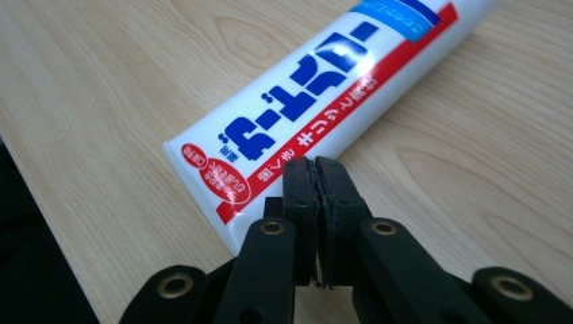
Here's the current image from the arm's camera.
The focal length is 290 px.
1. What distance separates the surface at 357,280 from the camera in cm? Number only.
7.4
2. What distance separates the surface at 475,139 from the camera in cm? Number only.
12.1
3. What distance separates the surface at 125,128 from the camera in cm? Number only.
14.8
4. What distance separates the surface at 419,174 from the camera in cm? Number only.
11.9
